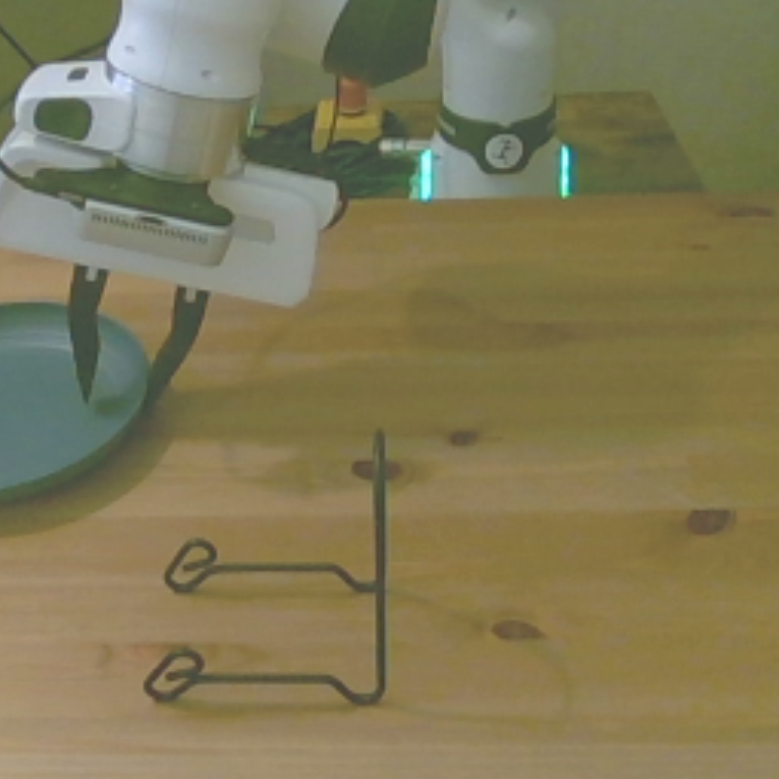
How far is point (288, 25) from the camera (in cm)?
69.3
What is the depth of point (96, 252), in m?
0.700
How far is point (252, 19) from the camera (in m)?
0.627
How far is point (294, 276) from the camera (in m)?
0.711
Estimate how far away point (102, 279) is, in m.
0.717
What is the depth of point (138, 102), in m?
0.638
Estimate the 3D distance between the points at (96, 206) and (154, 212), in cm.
3.3
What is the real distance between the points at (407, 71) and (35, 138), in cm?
22.0
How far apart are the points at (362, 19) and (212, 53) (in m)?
0.099
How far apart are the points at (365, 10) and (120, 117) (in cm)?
15.1
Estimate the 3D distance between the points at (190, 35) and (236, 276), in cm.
15.4
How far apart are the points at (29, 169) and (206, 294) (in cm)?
12.8
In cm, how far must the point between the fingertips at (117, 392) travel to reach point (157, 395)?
2.9
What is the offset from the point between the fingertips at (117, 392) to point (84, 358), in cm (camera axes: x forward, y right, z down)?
-2.4, -1.7, -2.3
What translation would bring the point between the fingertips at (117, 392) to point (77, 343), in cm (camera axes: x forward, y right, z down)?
-2.9, -2.0, -3.3
